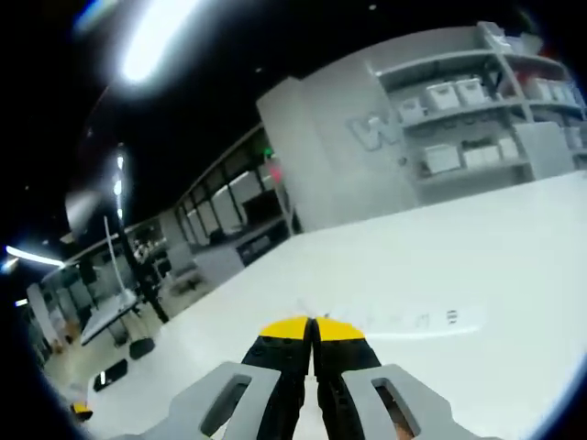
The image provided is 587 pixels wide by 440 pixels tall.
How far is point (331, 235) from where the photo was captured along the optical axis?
82.3 cm

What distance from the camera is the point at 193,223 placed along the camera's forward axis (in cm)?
474.2

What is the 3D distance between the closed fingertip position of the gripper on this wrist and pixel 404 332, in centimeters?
16.8

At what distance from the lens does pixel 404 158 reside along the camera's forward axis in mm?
2071

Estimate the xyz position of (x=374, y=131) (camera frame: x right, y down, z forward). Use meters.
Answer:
(0.848, -1.206, 2.123)

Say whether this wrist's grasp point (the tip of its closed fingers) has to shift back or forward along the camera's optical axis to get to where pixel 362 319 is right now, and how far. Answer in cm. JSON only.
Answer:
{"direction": "forward", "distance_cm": 14.4}

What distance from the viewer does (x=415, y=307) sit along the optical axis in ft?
0.80

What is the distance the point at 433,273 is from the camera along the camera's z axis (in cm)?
29.7

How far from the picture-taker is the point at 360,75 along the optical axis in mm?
1913

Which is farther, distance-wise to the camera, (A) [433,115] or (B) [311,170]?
(B) [311,170]

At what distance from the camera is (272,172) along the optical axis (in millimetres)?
2580

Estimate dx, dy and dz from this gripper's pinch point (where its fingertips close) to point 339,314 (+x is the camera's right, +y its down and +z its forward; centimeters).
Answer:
(4.5, 9.3, 17.8)

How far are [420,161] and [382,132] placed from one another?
62.0cm

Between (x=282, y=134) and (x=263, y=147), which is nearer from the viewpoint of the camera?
(x=282, y=134)

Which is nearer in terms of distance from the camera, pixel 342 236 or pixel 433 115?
pixel 342 236

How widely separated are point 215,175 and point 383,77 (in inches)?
156.35

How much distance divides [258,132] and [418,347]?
3849mm

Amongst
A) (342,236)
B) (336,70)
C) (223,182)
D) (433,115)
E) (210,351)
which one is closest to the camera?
(210,351)

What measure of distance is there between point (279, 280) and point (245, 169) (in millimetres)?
3627

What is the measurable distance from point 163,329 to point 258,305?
0.35 meters

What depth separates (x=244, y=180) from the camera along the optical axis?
3.79 meters

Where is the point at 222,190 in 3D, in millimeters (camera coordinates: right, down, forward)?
(-1933, -859, 4108)

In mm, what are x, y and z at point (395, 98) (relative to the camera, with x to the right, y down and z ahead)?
(1046, -1524, 1747)

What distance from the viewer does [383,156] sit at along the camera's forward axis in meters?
2.18

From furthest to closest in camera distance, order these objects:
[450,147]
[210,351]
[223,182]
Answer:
1. [223,182]
2. [450,147]
3. [210,351]

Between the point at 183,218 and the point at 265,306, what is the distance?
17.325ft

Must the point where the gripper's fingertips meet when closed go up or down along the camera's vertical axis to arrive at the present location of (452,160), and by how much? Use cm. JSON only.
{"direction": "up", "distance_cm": 74.6}
